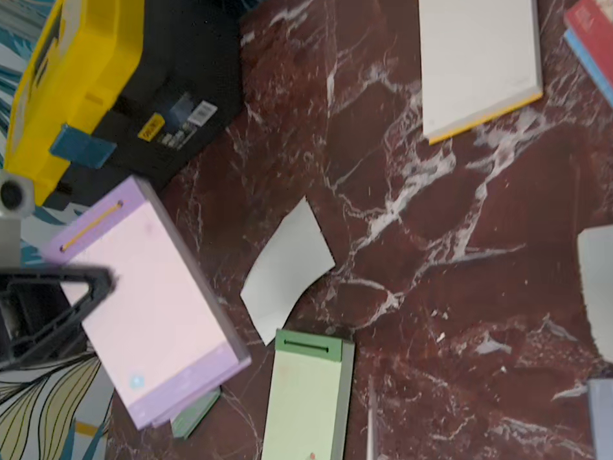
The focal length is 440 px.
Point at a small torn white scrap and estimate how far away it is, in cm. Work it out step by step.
Location: (294, 259)
Edges: (249, 314), (319, 229)
Span in the image = sqrt((319 - 249)^2 + (314 - 229)^2) = 110 px
True span ≈ 12.0 cm
Depth = focal length * true span / span in the image = 440 * 12.0 / 110 = 48.0 cm
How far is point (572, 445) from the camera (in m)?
0.257
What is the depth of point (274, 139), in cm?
50.6
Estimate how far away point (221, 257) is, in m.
0.546
